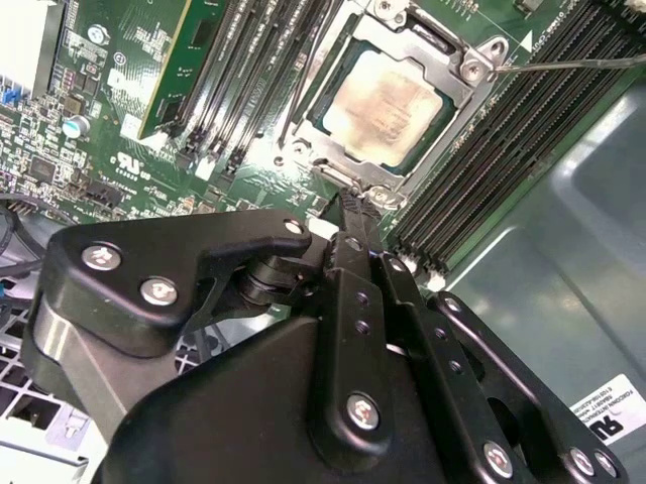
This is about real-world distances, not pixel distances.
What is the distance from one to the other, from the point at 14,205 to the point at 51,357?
0.187m

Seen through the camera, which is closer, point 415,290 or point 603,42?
point 415,290

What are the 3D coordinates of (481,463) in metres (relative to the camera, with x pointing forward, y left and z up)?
(0.063, -0.026, -0.036)

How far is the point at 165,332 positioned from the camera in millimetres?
66

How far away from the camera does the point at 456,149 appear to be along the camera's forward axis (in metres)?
0.194

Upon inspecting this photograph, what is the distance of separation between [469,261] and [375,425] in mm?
180

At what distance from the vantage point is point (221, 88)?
0.582 feet

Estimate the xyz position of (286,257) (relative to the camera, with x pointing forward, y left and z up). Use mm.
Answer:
(110, 10, -5)

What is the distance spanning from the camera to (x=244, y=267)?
10.8cm

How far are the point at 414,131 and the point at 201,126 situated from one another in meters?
0.098

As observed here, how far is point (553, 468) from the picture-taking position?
0.256ft

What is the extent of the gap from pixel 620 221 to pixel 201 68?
0.184 metres

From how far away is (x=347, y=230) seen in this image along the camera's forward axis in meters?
0.136

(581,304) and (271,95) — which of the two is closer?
(581,304)

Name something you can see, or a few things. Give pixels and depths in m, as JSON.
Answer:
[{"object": "chip", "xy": [383, 93], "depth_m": 0.173}]

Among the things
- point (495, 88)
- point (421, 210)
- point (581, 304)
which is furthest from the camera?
point (421, 210)

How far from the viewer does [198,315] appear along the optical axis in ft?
0.308

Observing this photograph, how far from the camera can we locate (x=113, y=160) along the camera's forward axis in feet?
0.654
